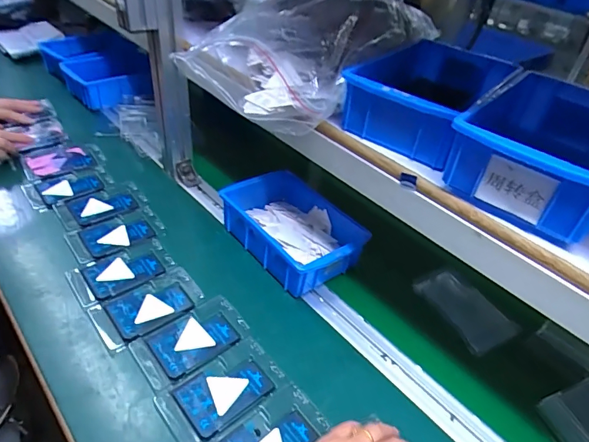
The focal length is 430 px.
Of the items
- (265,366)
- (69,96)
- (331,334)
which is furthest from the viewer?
(69,96)

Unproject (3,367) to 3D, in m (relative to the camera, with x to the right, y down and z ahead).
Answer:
(-0.775, 0.388, 1.137)

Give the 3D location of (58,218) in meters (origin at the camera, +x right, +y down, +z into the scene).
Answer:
(-0.378, -0.004, 0.684)

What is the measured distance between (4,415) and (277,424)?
951mm

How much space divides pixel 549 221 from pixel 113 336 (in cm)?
47.4

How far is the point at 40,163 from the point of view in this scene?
29.86 inches

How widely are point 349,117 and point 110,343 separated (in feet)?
1.234

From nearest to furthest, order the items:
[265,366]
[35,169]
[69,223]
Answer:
[265,366] → [69,223] → [35,169]

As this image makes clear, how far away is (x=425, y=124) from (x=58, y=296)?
0.498m

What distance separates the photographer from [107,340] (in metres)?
0.506

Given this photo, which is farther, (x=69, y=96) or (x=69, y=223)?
(x=69, y=96)

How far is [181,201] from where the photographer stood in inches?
29.27

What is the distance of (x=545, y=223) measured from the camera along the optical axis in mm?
342

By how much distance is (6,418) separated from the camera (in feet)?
3.383

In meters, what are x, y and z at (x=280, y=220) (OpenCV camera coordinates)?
(-0.022, 0.000, 0.645)

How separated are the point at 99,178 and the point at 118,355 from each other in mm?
374

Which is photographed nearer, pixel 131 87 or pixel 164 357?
pixel 164 357

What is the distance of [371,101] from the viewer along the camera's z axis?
0.414 metres

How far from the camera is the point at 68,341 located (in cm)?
51.1

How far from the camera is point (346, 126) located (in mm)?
454

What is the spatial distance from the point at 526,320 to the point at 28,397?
1181mm

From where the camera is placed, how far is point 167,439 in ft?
1.405

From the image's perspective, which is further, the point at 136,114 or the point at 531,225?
the point at 136,114
